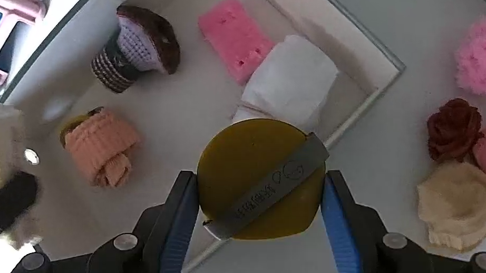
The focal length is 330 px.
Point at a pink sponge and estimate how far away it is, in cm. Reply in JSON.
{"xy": [233, 44], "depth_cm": 27.8}
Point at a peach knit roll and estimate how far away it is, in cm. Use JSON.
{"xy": [101, 152], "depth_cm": 24.6}
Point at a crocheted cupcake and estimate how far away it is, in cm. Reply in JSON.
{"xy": [141, 49], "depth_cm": 25.8}
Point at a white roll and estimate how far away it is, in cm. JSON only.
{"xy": [293, 76], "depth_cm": 23.4}
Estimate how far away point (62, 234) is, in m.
0.226
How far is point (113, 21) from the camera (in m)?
0.268
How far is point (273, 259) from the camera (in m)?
0.264
